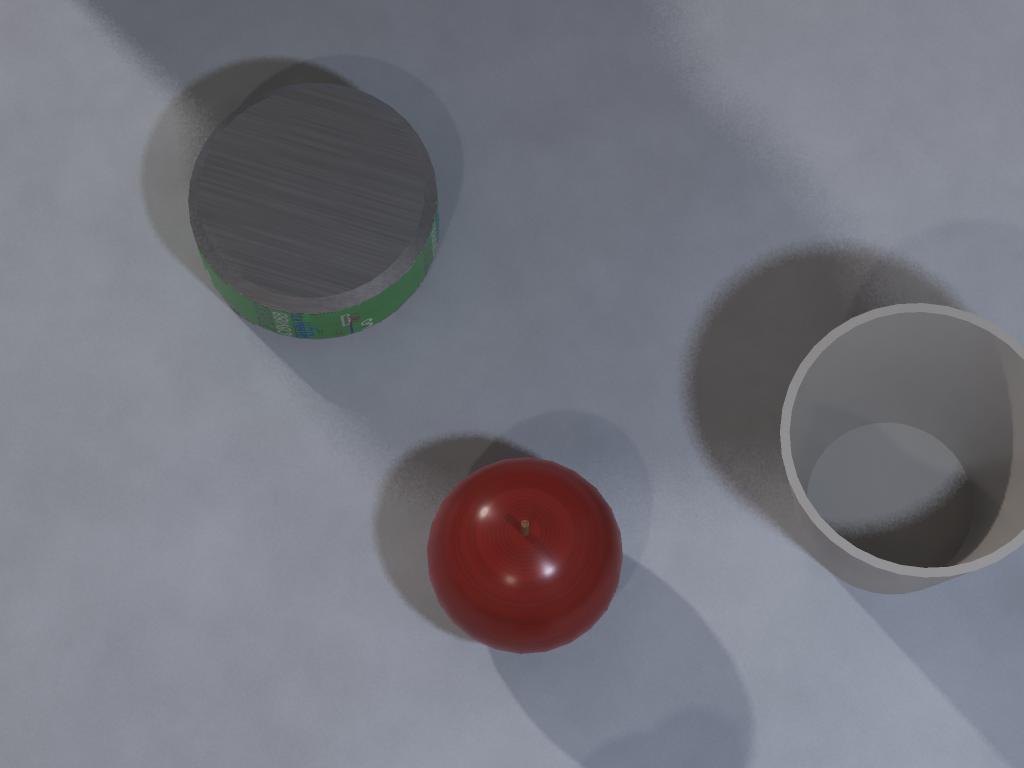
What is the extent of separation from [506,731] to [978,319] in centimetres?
20.5

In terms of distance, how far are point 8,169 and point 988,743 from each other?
39.5 centimetres

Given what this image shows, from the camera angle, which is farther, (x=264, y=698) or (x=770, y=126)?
(x=770, y=126)

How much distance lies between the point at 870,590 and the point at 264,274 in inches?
9.03

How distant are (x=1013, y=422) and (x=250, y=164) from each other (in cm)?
27.0

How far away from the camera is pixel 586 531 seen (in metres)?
0.802

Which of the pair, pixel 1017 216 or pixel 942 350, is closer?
pixel 942 350

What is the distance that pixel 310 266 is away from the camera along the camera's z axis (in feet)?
2.790

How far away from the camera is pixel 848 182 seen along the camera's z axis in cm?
89.7

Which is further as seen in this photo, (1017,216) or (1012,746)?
(1017,216)

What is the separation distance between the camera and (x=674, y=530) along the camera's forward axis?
85.8 centimetres

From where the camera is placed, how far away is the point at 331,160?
86.2 centimetres

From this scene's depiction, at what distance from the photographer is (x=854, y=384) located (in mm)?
834

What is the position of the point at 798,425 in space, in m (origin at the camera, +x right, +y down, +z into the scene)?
(0.092, 0.013, 0.808)

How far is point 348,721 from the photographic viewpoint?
2.748 feet

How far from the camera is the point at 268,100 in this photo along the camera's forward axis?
86.9 centimetres

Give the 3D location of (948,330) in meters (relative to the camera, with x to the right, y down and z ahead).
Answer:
(0.139, -0.017, 0.805)

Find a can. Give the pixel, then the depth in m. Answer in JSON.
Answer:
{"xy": [315, 210], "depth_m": 0.857}
